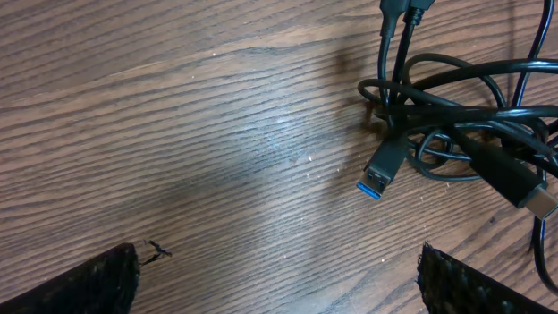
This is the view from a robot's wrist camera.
<question>Do you think point (76, 102) or point (487, 224) is closer to the camera?</question>
<answer>Point (76, 102).</answer>
<question>how far is point (145, 12) from point (499, 182) in real life</question>
<answer>About 202 mm.</answer>
<question>Note to self: check how much farther point (145, 12) is from the camera than point (414, 93).</question>
<answer>About 44 mm.</answer>
<question>I want the one farther from the camera, point (499, 182) or point (256, 229).</question>
<answer>Point (256, 229).</answer>
<question>How far away from the viewer does point (24, 237) sit?</question>
<answer>About 157 mm.</answer>
